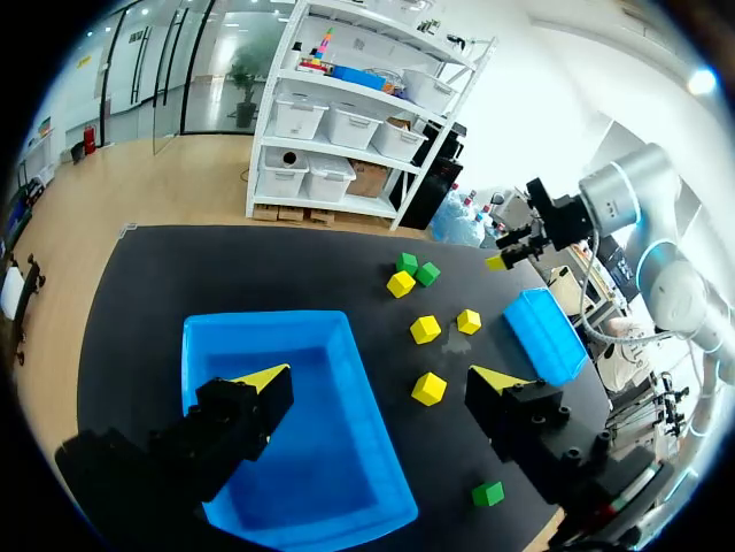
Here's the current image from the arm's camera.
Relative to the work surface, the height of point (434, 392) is 3 cm.
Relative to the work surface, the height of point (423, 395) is 2 cm.
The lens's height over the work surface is 28 cm.
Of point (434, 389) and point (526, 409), point (526, 409) is higher.
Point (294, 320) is 6 cm above the work surface.
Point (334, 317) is 7 cm above the work surface.
